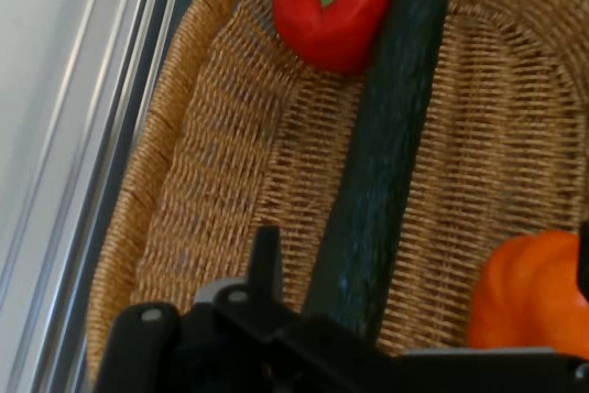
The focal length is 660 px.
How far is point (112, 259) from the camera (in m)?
0.322
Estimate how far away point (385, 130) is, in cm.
33.1
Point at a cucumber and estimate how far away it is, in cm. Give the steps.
Location: (351, 276)
Edges: (361, 94), (427, 111)
Size in pixels = √((427 − 361)² + (111 − 94)²) = 68 px
Physical size ≈ 3.4 cm
Distance = focal length × physical size ÷ size in pixels = 660 × 3.4 ÷ 68 = 33.0 cm
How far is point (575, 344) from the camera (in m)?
0.246
